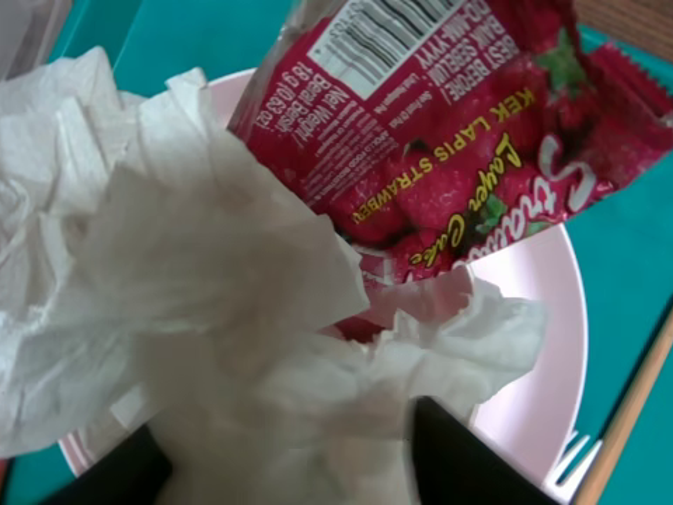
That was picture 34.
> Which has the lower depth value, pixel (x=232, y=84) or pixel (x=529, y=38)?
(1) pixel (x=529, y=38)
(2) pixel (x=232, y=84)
(1) pixel (x=529, y=38)
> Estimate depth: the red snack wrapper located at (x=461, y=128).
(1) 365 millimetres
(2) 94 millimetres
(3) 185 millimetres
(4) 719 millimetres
(2) 94 millimetres
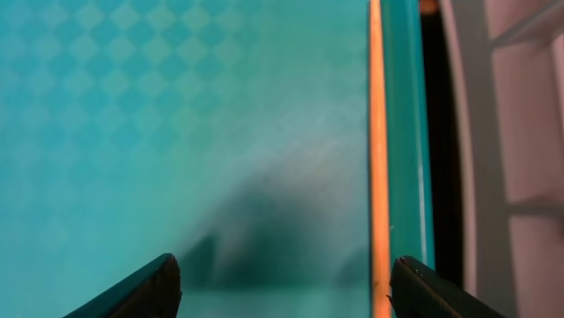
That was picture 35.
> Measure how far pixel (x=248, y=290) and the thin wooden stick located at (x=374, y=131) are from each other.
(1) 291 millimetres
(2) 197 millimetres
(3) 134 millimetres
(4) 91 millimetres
(4) 91 millimetres
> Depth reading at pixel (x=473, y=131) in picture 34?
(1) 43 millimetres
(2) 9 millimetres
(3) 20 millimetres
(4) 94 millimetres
(4) 94 millimetres
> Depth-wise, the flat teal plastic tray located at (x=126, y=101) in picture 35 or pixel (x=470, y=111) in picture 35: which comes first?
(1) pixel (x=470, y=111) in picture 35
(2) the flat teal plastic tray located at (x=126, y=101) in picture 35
(1) pixel (x=470, y=111) in picture 35
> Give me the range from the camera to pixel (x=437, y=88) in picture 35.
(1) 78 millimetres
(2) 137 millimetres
(2) 137 millimetres
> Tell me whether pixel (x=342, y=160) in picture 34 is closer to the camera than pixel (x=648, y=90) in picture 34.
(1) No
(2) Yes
(1) No
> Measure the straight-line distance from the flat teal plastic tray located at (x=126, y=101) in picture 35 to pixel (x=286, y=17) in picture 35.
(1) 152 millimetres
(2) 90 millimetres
(2) 90 millimetres
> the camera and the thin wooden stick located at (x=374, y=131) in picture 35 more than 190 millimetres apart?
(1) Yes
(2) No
(2) No
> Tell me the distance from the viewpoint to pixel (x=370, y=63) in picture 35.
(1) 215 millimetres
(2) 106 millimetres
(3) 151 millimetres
(3) 151 millimetres
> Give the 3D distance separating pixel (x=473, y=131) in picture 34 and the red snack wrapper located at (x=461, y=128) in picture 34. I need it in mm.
2 millimetres.
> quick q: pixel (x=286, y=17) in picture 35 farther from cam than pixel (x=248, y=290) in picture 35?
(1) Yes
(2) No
(1) Yes
